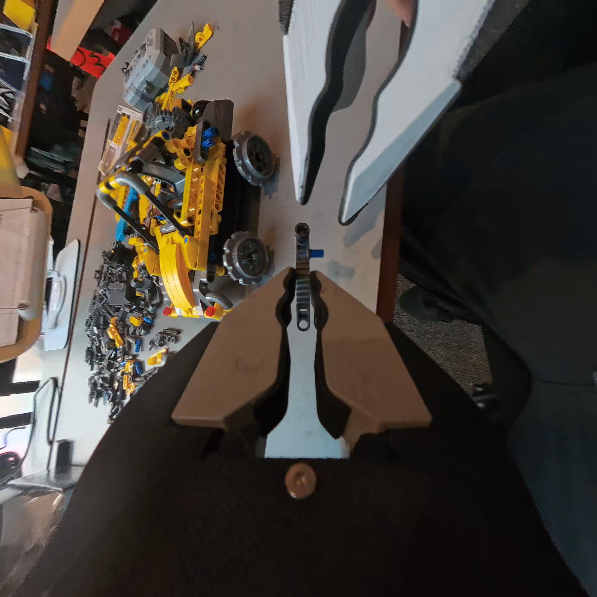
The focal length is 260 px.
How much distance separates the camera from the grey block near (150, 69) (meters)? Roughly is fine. About 0.35 m
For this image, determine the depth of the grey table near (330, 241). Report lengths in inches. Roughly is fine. About 7 in
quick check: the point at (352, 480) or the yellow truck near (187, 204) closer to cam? The point at (352, 480)
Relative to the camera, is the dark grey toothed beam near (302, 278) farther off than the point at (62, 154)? Nope
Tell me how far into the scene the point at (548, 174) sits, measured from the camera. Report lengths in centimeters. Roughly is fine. About 19 cm
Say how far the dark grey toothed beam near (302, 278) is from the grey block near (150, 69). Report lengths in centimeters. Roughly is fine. About 41 cm
